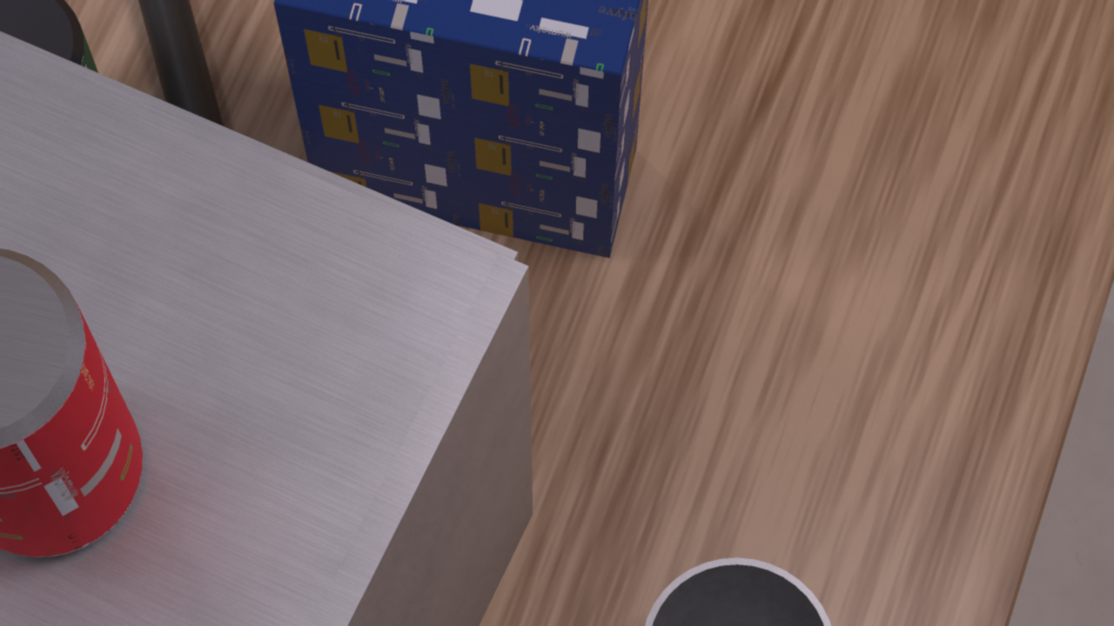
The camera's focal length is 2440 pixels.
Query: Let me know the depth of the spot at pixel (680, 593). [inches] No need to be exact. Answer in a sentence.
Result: It's roughly 42 inches from the lens.
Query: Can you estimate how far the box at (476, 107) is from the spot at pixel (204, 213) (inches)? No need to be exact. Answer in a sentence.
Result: I'd say 9 inches.
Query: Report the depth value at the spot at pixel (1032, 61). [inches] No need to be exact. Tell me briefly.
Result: Looks like 49 inches.
